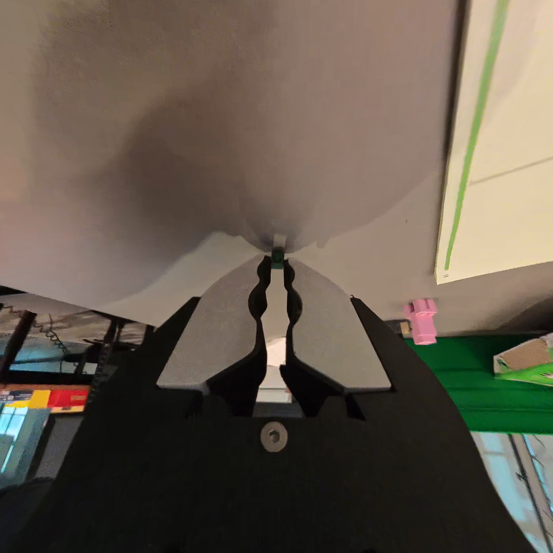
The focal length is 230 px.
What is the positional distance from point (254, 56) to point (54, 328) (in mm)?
3912

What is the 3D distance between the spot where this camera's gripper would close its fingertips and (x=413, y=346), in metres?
0.351

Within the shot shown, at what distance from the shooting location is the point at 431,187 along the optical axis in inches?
3.89

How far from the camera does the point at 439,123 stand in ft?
0.246

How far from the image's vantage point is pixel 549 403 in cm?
31.0

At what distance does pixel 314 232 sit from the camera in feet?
0.420

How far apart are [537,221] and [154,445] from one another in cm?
17.9

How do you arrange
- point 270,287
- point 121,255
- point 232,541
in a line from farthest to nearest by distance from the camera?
1. point 270,287
2. point 121,255
3. point 232,541

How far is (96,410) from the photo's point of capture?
5.7 centimetres

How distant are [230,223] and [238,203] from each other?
1.6 centimetres

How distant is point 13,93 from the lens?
0.068 m

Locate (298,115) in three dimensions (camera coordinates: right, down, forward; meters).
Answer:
(0.007, -0.051, 0.073)

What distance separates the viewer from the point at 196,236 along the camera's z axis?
5.20 inches

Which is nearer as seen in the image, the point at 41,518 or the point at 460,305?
the point at 41,518

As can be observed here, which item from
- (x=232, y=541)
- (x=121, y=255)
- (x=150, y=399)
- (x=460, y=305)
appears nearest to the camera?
(x=232, y=541)

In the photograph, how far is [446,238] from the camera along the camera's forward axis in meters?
0.127

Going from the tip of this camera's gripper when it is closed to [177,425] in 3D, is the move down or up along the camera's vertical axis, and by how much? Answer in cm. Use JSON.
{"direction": "down", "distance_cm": 4.2}

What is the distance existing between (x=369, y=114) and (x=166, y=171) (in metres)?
0.076

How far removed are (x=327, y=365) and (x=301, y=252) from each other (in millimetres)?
89

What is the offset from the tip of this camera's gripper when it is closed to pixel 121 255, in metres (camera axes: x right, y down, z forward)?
(-0.102, -0.004, 0.009)

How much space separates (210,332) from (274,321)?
22.5 cm

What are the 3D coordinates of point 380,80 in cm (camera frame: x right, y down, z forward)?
(2.9, -5.5, 6.5)

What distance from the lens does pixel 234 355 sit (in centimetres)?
7.1

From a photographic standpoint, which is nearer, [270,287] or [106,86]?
[106,86]

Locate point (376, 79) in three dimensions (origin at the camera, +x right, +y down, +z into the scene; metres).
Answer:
(0.028, -0.055, 0.064)

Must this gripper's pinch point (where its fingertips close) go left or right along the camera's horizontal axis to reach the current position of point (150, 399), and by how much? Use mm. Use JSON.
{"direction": "left", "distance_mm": 33}

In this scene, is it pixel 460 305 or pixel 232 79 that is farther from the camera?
pixel 460 305
